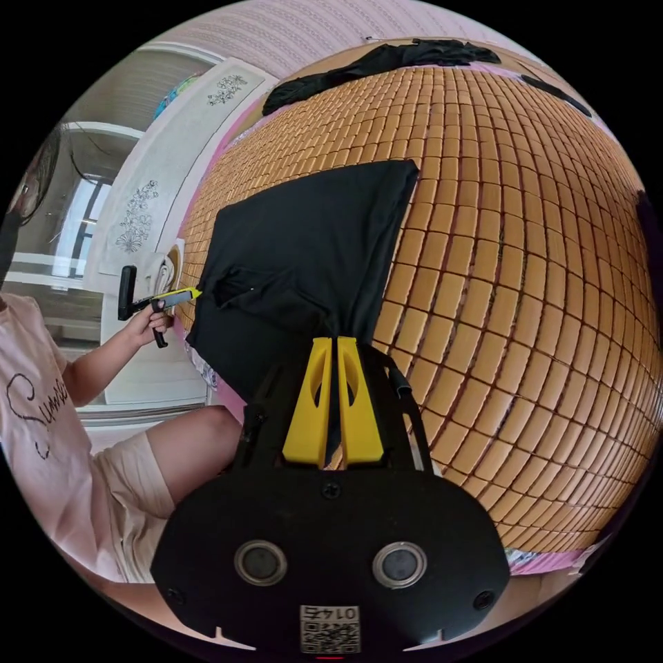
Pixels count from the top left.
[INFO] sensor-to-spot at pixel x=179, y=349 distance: 135.6 cm
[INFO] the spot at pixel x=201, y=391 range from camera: 165.0 cm
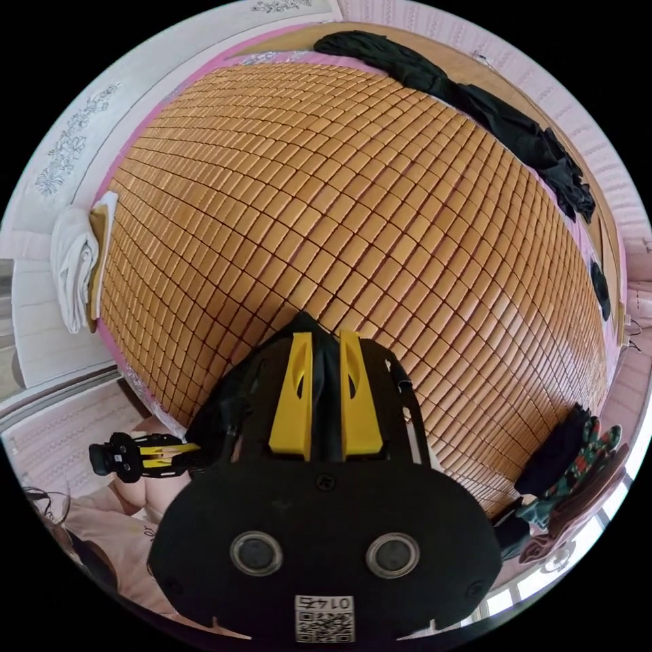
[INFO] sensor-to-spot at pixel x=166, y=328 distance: 27.1 cm
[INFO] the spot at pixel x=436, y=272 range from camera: 23.1 cm
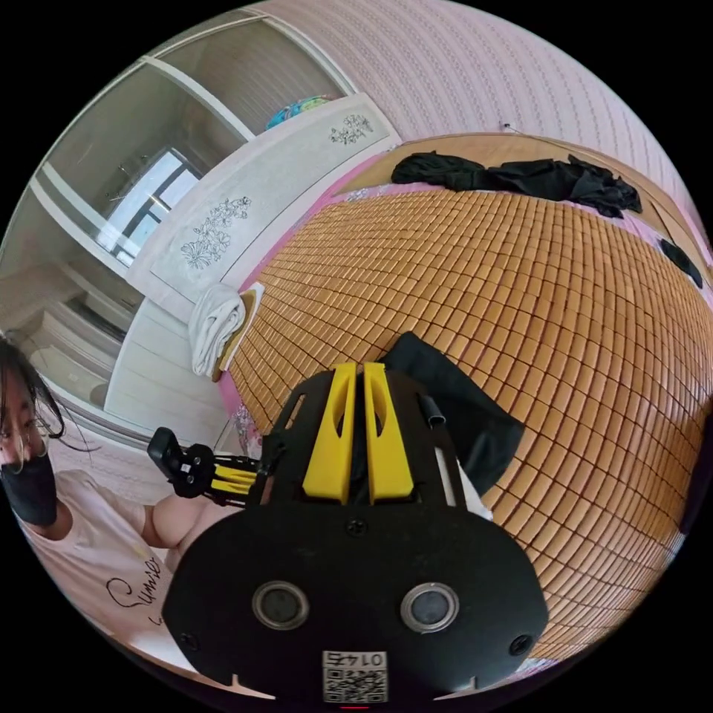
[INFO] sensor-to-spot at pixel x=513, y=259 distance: 31.1 cm
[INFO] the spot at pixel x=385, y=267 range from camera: 46.4 cm
